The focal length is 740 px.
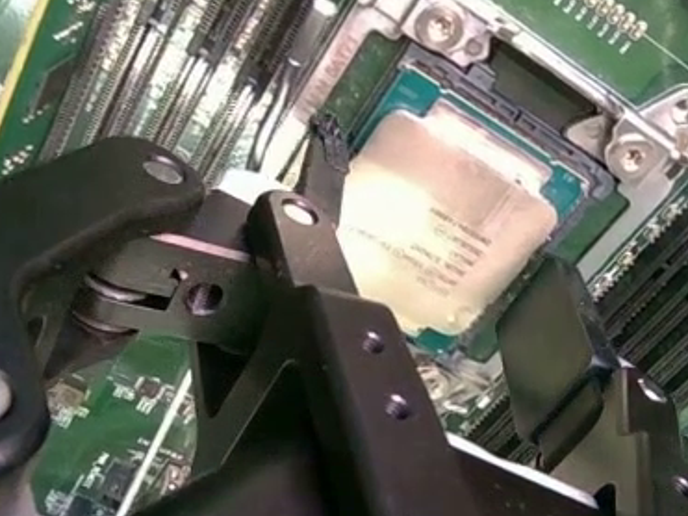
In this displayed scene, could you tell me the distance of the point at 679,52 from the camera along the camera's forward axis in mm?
139

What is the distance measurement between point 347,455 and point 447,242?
0.087 metres

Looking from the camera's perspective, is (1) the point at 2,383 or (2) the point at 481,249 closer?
(1) the point at 2,383

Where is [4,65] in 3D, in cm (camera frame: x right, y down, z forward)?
(-6.7, -3.8, 14.9)

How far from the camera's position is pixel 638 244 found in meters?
0.160

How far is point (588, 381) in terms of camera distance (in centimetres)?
12.2

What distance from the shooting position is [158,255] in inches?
4.17

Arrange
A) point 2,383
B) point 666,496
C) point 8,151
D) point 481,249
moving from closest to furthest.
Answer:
1. point 2,383
2. point 666,496
3. point 8,151
4. point 481,249

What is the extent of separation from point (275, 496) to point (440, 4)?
9.5cm

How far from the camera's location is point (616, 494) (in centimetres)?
9.6

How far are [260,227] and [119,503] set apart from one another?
0.438ft

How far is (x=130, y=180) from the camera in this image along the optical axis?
0.340ft

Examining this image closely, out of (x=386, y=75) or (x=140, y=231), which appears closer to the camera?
(x=140, y=231)

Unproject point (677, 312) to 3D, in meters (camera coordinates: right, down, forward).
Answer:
(0.078, 0.013, 0.166)

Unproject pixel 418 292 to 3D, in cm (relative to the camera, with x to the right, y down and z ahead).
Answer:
(1.6, 0.8, 16.0)

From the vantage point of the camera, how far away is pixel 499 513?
82 mm

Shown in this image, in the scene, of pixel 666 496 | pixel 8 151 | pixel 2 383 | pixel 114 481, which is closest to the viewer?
pixel 2 383

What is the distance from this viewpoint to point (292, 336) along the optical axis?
0.304 ft

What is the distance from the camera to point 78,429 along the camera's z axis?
0.198 m

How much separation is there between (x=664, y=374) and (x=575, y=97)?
2.95 inches

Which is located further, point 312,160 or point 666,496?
point 312,160

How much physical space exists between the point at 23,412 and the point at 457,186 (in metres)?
0.101

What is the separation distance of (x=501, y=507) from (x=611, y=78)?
0.093 metres
